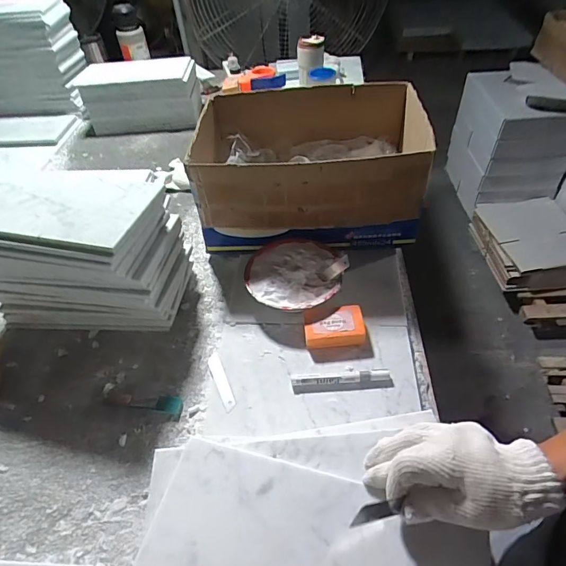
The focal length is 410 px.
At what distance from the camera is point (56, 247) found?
22.35 inches

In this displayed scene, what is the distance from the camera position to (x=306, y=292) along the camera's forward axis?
683 millimetres

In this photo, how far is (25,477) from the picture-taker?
0.557 meters

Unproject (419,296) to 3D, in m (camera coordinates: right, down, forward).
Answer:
(0.565, 0.056, 1.700)

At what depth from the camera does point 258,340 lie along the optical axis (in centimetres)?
66.5

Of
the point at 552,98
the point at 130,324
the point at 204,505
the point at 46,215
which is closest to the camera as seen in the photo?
the point at 204,505

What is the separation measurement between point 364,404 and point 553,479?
0.907 ft

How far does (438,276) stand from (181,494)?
61.59 inches

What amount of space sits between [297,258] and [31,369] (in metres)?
0.480

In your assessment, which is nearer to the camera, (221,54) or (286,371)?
(286,371)

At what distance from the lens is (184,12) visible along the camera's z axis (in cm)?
161.4

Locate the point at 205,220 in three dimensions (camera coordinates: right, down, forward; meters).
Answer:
(-0.141, -0.114, 0.749)

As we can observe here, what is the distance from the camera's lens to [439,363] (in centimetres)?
148.5

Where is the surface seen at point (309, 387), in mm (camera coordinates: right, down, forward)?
(38, 152, 597)

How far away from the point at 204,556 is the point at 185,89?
116.3 cm

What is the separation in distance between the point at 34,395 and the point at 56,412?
56 millimetres

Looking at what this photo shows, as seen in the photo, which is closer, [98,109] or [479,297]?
[98,109]

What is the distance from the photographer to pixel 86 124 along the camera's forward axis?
51.20 inches

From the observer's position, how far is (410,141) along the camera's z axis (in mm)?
867

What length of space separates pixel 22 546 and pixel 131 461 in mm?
144

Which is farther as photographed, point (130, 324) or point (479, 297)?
point (479, 297)

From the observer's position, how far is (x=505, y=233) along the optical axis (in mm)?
1654

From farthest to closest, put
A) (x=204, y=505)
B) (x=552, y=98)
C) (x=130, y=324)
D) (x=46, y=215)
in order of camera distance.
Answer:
(x=552, y=98)
(x=130, y=324)
(x=46, y=215)
(x=204, y=505)
